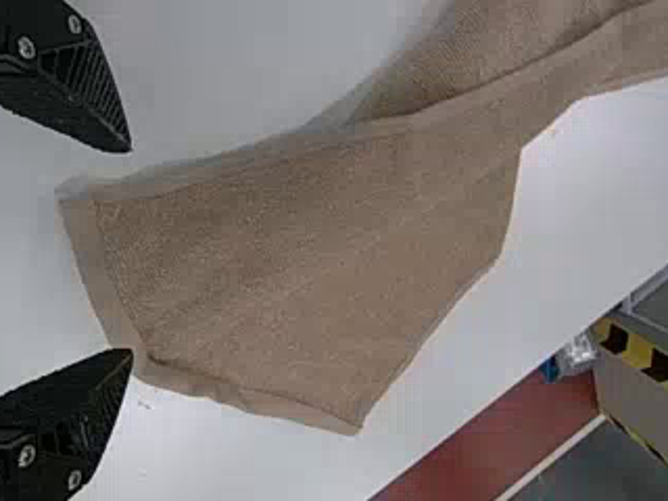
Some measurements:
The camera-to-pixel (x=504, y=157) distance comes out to 12.6 inches.
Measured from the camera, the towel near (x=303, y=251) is 10.9 inches away.
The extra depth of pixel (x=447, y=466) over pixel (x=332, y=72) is 77.6 inches.
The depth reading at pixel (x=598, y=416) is 105.9 inches.
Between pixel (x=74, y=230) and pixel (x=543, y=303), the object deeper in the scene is pixel (x=543, y=303).
